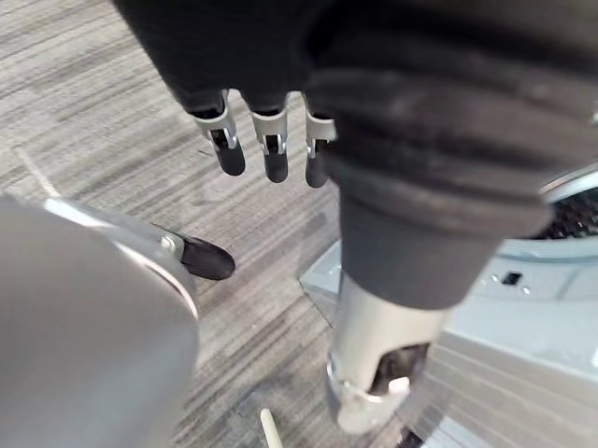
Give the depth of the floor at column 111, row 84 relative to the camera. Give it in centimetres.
50.9
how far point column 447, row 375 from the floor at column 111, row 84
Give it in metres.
0.675
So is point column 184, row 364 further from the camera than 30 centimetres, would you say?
Nope
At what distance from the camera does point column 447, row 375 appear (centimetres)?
27.8
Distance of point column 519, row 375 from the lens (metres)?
0.191
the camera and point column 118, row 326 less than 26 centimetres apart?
Yep
